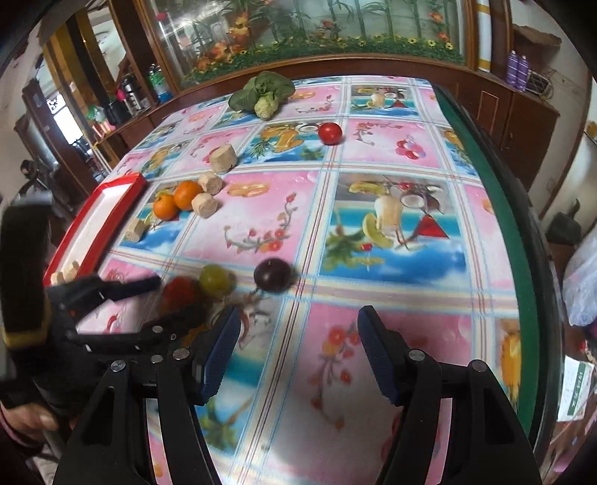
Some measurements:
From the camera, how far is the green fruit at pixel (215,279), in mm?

167 mm

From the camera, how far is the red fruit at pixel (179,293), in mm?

160 mm

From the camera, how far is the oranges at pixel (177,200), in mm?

235 mm

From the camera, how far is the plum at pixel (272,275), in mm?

157 mm

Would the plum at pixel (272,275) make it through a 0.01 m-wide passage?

No

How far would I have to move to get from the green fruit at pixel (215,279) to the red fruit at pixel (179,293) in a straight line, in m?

0.032 m

